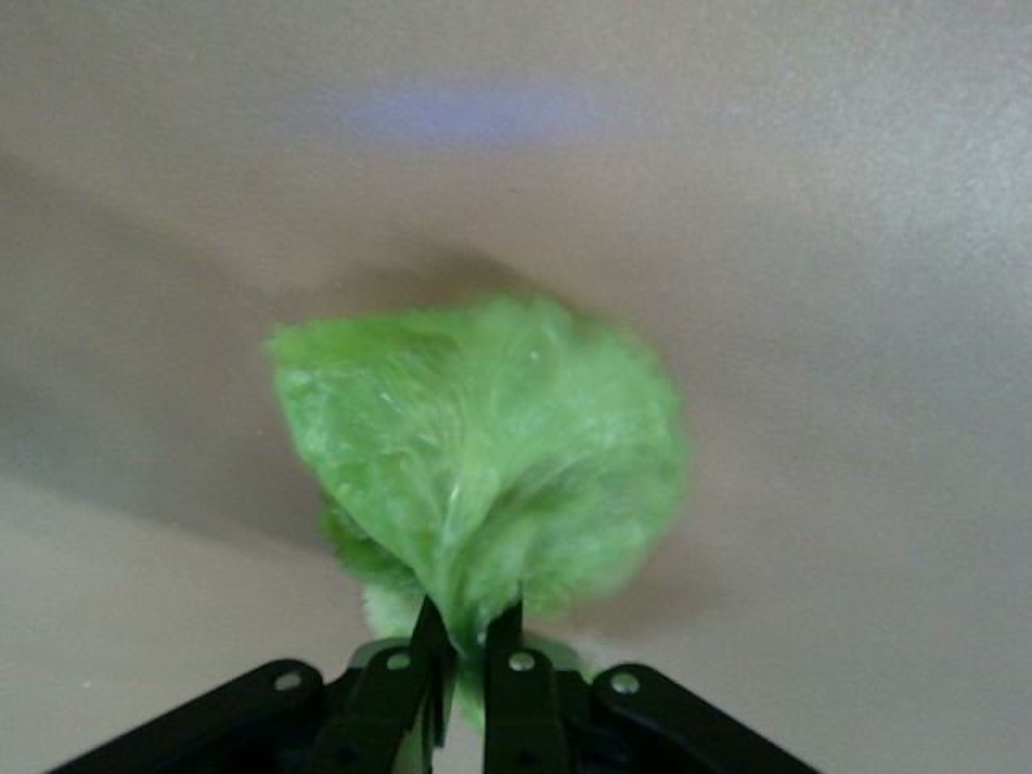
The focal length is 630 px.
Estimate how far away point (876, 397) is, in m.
0.136
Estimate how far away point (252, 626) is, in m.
0.185
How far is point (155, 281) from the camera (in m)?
0.135
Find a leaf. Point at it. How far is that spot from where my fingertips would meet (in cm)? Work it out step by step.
Where the fingertips would meet: pixel (479, 617), depth: about 16.4 cm
Leaf: pixel (486, 461), depth: about 13.3 cm
Forward = object depth - fingertip depth = 13.3 - 16.4 = -3.1 cm
Right of the fingertips: about 0.4 cm
Down from the fingertips: about -4.4 cm
Distance = sqrt(forward^2 + right^2 + down^2) = sqrt((-3.1)^2 + 0.4^2 + (-4.4)^2) = 5.4 cm
